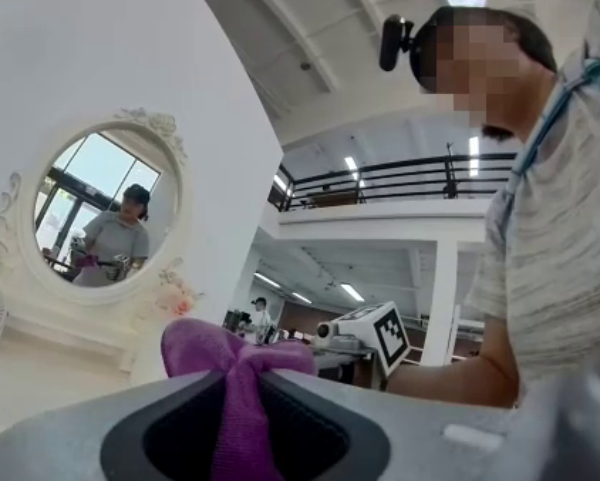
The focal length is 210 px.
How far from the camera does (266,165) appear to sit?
3.908 feet

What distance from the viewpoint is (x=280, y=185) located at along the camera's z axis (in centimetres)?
407.3

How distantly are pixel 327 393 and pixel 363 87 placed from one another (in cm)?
529.5

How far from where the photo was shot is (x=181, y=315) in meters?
0.480

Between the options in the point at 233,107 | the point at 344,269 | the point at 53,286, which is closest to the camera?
the point at 53,286

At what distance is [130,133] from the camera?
56.4cm

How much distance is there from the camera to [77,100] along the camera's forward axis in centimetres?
38.3

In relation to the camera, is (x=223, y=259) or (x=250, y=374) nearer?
(x=250, y=374)

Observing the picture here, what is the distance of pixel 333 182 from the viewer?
3804 mm

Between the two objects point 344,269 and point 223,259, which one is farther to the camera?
point 344,269

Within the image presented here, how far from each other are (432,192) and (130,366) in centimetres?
349.7

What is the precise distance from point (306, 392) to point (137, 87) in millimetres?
952

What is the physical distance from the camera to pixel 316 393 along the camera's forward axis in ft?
0.251

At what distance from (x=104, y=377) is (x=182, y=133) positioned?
886mm

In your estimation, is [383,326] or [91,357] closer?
[383,326]

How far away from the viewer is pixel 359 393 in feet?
0.251

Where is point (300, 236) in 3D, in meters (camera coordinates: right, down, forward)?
(0.014, -0.057, 3.393)

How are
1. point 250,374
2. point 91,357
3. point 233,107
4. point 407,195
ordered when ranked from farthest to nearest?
point 407,195, point 233,107, point 91,357, point 250,374

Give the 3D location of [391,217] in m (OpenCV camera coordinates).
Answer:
(1.157, -0.301, 2.755)

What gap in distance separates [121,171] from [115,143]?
0.104 metres

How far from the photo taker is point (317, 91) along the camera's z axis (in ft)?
14.778

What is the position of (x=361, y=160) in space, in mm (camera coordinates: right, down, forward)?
(1339, -1684, 4578)

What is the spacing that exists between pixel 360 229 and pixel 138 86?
2.777 metres
